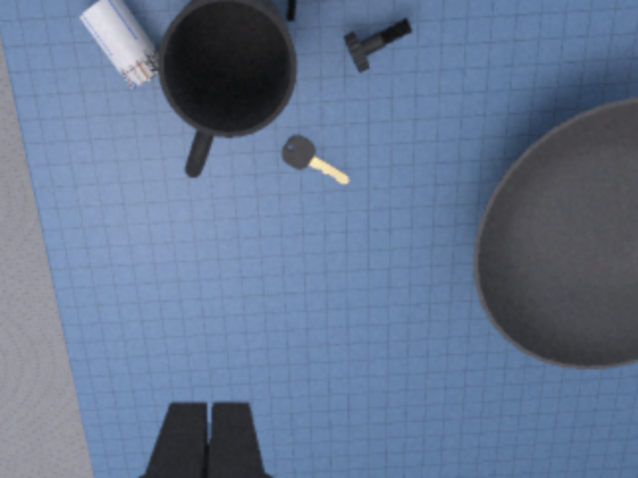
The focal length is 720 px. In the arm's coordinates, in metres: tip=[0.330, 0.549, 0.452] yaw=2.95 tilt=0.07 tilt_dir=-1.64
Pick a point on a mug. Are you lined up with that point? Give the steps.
Mug: pixel (226, 66)
Where the gripper would land: (242, 65)
Error right in the picture ≈ -0.010 m
Error up in the picture ≈ -0.001 m
Picture right, in the arm's axes = (cos(yaw), sin(yaw)) = (cos(2.95), sin(2.95)) = (-0.982, 0.190)
Picture up, in the arm's axes = (-sin(yaw), cos(yaw)) = (-0.190, -0.982)
Move = error right × picture right + error up × picture up = -0.010 × (-0.982, 0.190) + (-0.001) × (-0.190, -0.982) = (0.010, -0.001) m
Goal = tip + move = (0.330, 0.549) + (0.010, -0.001) = (0.340, 0.548) m
Length of the move = √(0.010² + (-0.001)²) = 0.010 m
Lined up (within 0.02 m)? 0.010 < 0.02, so yes
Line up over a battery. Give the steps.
Battery: pixel (121, 38)
Where the gripper would land: (242, 65)
Error right in the picture ≈ -0.070 m
Error up in the picture ≈ 0.017 m
Picture right, in the arm's axes = (cos(yaw), sin(yaw)) = (cos(2.95), sin(2.95)) = (-0.982, 0.190)
Picture up, in the arm's axes = (-sin(yaw), cos(yaw)) = (-0.190, -0.982)
Move = error right × picture right + error up × picture up = -0.070 × (-0.982, 0.190) + 0.017 × (-0.190, -0.982) = (0.066, -0.030) m
Goal = tip + move = (0.330, 0.549) + (0.066, -0.030) = (0.396, 0.519) m
Length of the move = √(0.066² + (-0.030)²) = 0.072 m
Already lined up (within 0.02 m)? 0.072 ≥ 0.02, so no
